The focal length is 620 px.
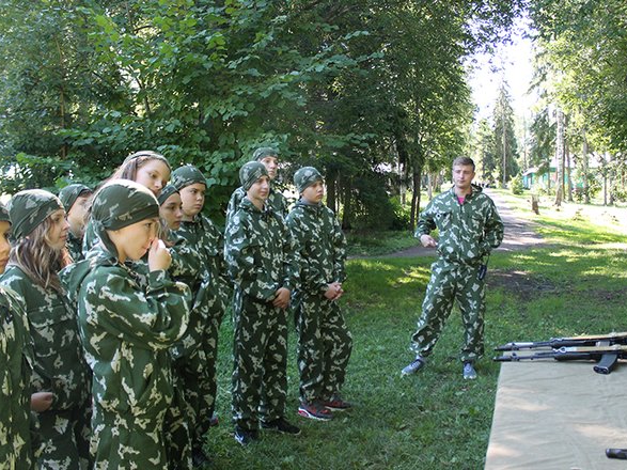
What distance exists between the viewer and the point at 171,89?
7.04m

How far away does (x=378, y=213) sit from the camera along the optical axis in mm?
17694

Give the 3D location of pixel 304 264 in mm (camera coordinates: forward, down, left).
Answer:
(5287, 250, 72)

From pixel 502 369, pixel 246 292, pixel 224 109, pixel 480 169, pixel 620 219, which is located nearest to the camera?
pixel 502 369

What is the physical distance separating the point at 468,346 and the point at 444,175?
2001 inches

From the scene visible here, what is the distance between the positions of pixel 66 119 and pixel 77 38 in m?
1.01

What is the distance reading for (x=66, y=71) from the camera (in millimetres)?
7546

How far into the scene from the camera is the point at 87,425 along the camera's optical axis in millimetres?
3143

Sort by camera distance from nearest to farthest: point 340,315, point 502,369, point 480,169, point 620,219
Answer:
point 502,369
point 340,315
point 620,219
point 480,169

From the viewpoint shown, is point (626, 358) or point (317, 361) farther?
point (317, 361)

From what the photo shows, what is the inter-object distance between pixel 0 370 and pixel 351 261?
43.6ft

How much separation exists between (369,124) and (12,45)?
641cm

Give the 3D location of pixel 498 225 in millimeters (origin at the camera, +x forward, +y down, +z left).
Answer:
(6573, -97, -1980)

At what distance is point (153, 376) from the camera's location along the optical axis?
2878mm

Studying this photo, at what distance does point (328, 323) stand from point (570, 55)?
15601mm

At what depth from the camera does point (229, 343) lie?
8.04m

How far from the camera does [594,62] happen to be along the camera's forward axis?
613 inches

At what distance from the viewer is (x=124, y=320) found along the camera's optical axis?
2.70 meters

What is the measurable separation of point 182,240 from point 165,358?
42.2 inches

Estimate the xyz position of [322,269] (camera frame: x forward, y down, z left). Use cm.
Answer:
(540, 30, -8)

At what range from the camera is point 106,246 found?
2823 millimetres

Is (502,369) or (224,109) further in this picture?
(224,109)

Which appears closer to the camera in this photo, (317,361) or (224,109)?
(317,361)
